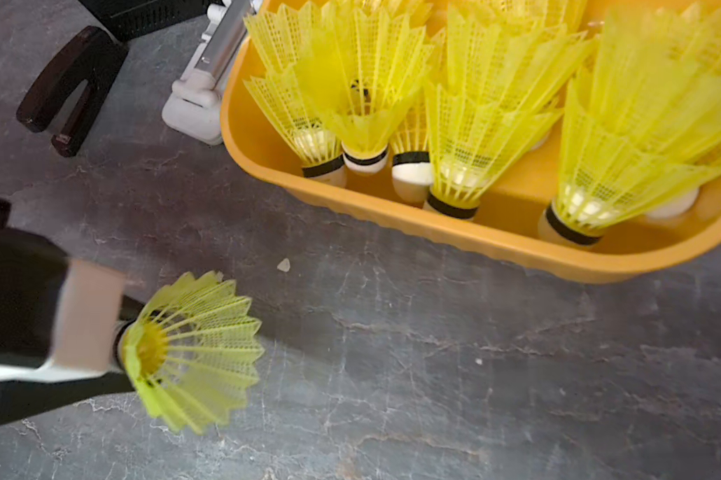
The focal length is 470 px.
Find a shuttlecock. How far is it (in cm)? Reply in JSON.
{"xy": [190, 348], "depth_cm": 20.7}
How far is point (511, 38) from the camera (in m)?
0.18
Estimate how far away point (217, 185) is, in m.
0.34
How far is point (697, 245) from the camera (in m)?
0.16
